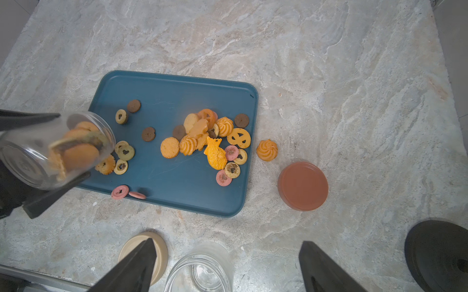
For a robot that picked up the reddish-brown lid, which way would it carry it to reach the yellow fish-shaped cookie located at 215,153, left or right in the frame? Left.
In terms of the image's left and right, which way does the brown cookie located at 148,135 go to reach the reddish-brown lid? Right.
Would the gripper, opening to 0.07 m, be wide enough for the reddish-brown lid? No.
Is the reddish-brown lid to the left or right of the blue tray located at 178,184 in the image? Right.
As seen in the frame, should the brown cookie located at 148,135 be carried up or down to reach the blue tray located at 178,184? Down.
